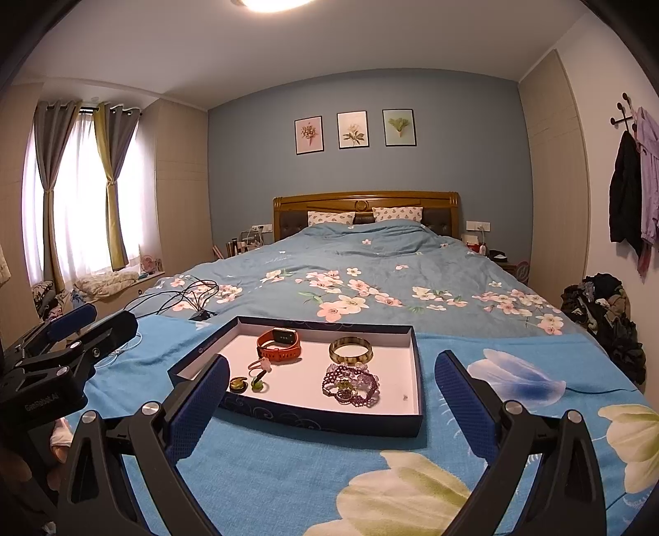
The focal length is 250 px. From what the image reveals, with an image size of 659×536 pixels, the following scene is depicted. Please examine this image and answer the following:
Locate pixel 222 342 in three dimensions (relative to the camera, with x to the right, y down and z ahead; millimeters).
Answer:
(-175, 91, 378)

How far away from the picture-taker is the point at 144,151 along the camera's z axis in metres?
1.850

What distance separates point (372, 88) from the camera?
192.2 centimetres

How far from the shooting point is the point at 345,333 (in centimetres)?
38.6

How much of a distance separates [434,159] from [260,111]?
6.352ft

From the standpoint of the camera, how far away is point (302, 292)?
729 mm

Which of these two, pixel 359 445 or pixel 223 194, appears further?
pixel 223 194

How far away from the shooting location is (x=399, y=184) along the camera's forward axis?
2.168 meters

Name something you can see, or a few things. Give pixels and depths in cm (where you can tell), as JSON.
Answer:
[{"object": "bangle", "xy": [350, 349]}, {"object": "bed", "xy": [371, 263]}, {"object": "dark blue tray", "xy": [416, 371], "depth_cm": 27.4}, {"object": "pink ring", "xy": [258, 364]}, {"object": "orange watch", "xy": [280, 345]}, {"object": "purple beaded bracelet", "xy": [350, 385]}]

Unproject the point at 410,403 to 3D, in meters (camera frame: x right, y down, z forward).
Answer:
(0.088, 0.129, 0.249)

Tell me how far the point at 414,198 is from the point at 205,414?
2.325 meters

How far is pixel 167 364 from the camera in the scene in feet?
1.054

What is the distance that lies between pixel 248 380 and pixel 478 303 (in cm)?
71.9

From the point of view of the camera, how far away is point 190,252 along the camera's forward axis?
2.526 meters

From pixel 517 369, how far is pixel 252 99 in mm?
3210

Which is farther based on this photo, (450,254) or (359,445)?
(450,254)

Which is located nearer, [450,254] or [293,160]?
[450,254]

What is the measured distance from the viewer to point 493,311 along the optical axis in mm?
635
